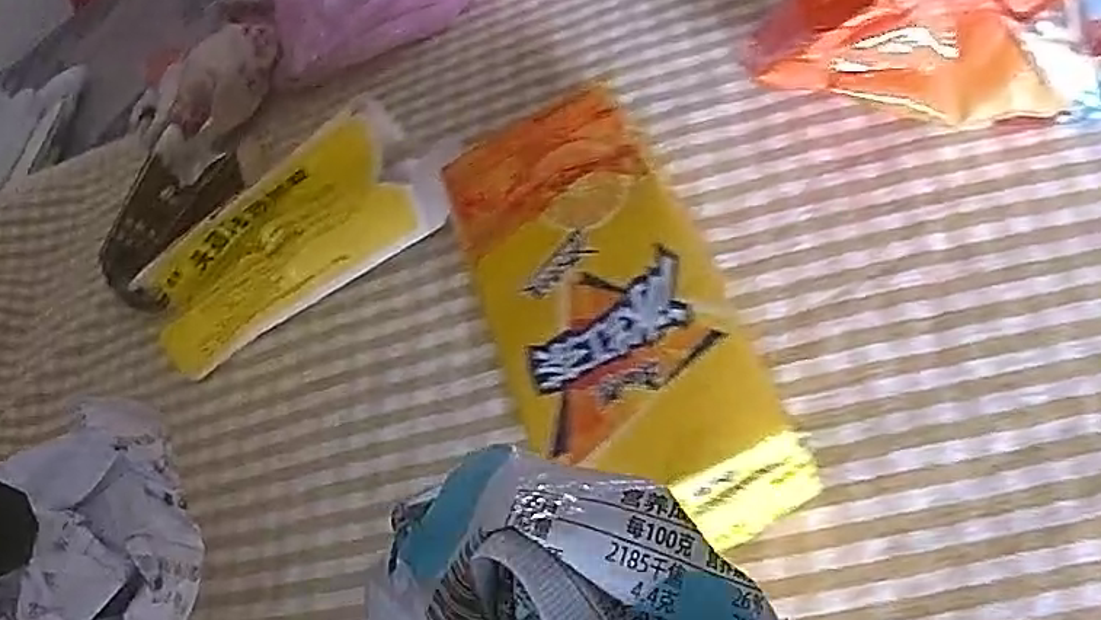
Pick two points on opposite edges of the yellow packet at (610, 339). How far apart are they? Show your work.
Actual size ≈ 5.4 cm
Opposite edges: (510, 391), (720, 284)
Apparent size = √((720 − 510)² + (391 − 284)²) = 236 px
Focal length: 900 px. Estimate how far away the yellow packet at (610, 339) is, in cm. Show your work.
Depth = focal length × actual size / apparent size = 900 × 5.4 / 236 = 20.6 cm
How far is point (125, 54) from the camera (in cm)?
51.6
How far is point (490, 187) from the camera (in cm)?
24.2
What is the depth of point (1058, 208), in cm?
21.6
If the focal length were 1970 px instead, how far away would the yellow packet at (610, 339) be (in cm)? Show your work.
Depth = focal length × actual size / apparent size = 1970 × 5.4 / 236 = 45.1 cm
